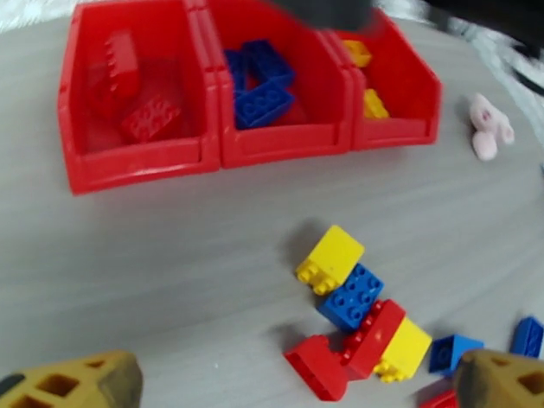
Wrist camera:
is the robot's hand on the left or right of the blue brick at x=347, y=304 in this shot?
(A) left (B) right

(A)

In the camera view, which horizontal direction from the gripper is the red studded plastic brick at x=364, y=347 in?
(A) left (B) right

(B)

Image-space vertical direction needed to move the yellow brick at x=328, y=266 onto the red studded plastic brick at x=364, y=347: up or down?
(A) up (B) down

(B)

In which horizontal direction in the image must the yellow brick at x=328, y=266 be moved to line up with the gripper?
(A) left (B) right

(A)

